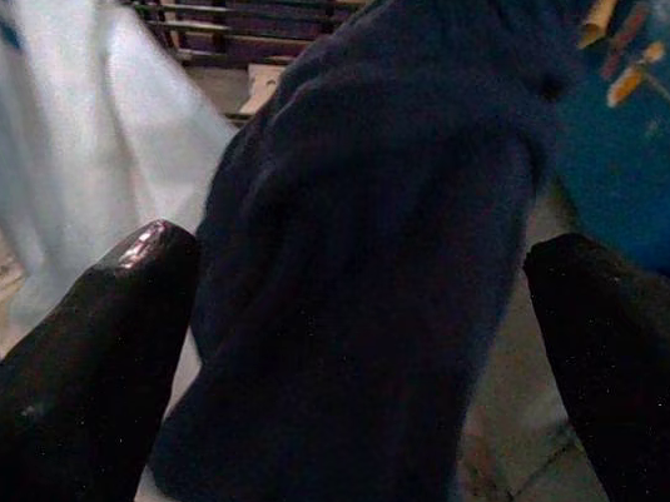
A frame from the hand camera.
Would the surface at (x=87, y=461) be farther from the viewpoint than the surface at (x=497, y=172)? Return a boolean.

false

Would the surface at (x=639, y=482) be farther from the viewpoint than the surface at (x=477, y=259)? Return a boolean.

false

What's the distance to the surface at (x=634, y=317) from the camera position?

7.1 centimetres

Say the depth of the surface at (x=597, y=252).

8.8 centimetres

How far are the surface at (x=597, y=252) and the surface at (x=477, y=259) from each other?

2.1 centimetres

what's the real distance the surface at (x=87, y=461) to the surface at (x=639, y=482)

7.1 centimetres

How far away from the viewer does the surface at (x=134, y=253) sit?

7.8 centimetres

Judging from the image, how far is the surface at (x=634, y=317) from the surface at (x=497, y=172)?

3.9 centimetres

